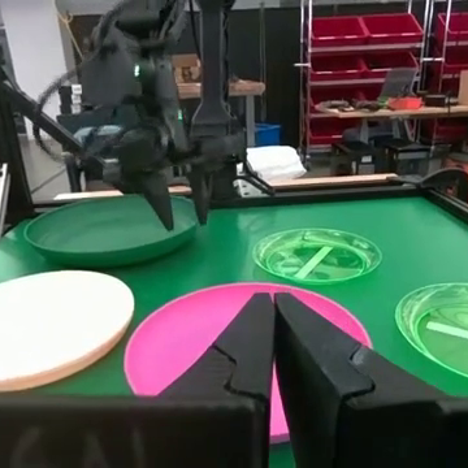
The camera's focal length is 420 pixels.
**Question:** Approach-axis distance from fingertips to the pink plate at <170, 339>, please. Give it in meters.
**Answer:** 0.226 m

**Question:** For a straight-on approach to the pink plate at <170, 339>, what lateral and vertical repositioning does the gripper need first in meters?
**Answer:** left 0.064 m, down 0.165 m

